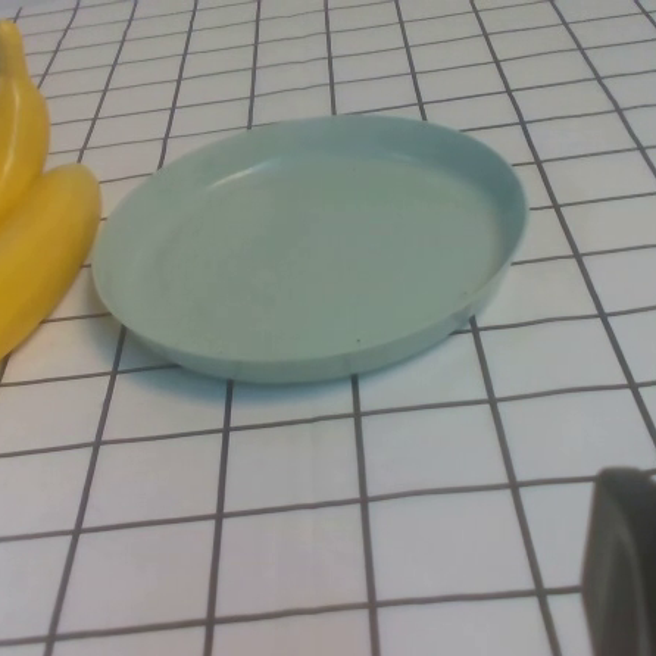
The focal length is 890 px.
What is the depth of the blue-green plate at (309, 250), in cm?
37.8
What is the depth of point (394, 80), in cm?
53.2
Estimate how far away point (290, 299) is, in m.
0.38
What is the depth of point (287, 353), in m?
0.35
